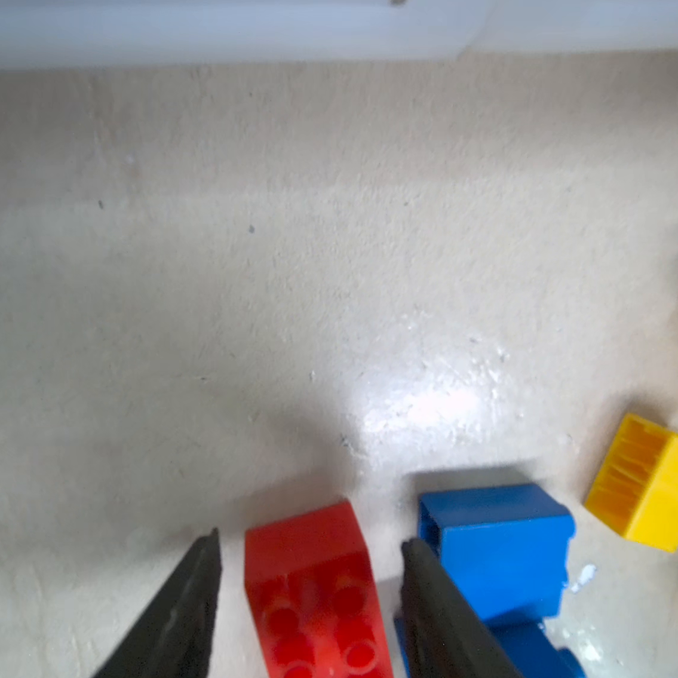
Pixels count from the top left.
Which side of the blue brick at (497, 547) do I put my fingers on to slide it farther from the gripper, right or left, in the camera view? Answer: left
Would it be wrong to deny that the blue brick at (497, 547) is to the left of the red brick at (312, 613), from the camera's perspective? Answer: no
